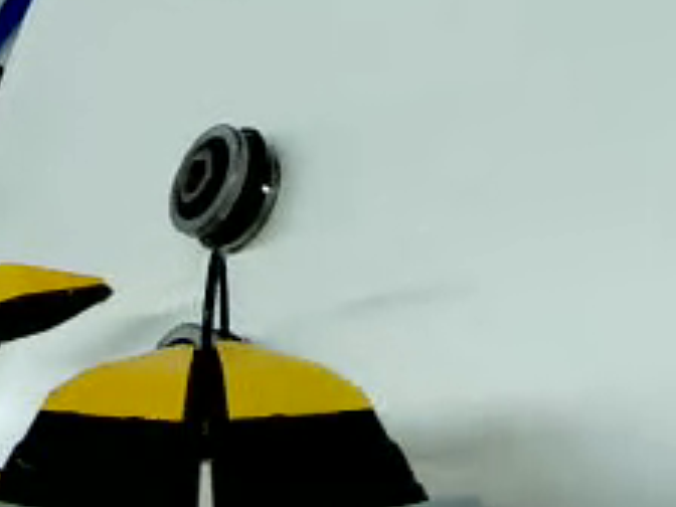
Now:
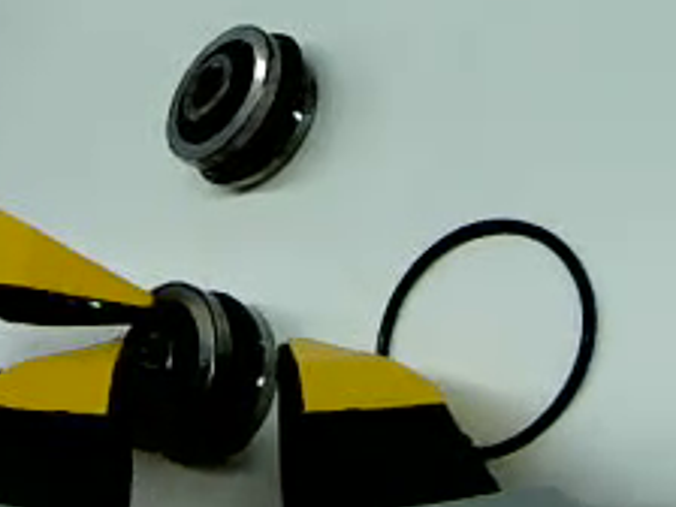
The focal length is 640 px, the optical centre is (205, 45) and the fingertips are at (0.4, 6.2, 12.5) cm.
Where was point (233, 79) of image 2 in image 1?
[214, 168]
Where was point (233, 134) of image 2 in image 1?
[217, 210]
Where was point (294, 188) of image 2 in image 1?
[271, 246]
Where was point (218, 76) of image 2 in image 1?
[203, 167]
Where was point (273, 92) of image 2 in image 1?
[243, 175]
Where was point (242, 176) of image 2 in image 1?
[231, 239]
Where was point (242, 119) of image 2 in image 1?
[223, 198]
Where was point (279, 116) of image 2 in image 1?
[249, 192]
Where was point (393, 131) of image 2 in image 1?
[364, 184]
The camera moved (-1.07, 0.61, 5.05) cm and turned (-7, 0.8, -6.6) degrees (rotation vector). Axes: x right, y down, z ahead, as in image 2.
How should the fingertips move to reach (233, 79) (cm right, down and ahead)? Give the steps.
Match in image 1: (214, 168)
Lens distortion: small
With the camera's turn undone = (214, 168) rotated by (7, -0.8, 6.6) degrees = (195, 88)
Shift in x = 195 - 233 = -38 px
Pixels from centre = 195 - 205 = -10 px
Depth = (focal length · move right - pixels from centre · move ahead) / shift = (640 · (-1.07) - (-10) · 5.05) / (-38) = (-684.8 - (-50.5)) / (-38) = -634.3 / (-38) = 16.7 cm
Right of the camera = (x - centre x) · depth / focal length = (233 - 205) · 16.7 / 640 = 0.7 cm
Down from the camera = (y - centre y) · depth / focal length = (79 - 45) · 16.7 / 640 = 0.9 cm
Offset = (right, down, depth) - fingertips = (0.7, 0.9, 16.7) - (0.4, 6.2, 12.5) = (0.3, -5.3, 4.2) cm
Between the fingers? no
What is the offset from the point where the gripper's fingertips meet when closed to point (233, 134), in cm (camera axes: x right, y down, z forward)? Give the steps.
Match in image 1: (217, 210)
Lens distortion: small
With the camera's turn undone = (217, 210) rotated by (7, -0.8, 6.6) degrees = (194, 129)
Shift in x = 194 - 233 = -39 px
Pixels from centre = 194 - 205 = -11 px
Depth = (focal length · move right - pixels from centre · move ahead) / shift = (640 · (-1.07) - (-11) · 5.05) / (-39) = (-684.8 - (-55.55)) / (-39) = -629.25 / (-39) = 16.1 cm
Right of the camera = (x - centre x) · depth / focal length = (233 - 205) · 16.1 / 640 = 0.7 cm
Down from the camera = (y - centre y) · depth / focal length = (134 - 45) · 16.1 / 640 = 2.2 cm
Offset = (right, down, depth) - fingertips = (0.7, 2.2, 16.1) - (0.4, 6.2, 12.5) = (0.3, -4.0, 3.6) cm
Between the fingers? no
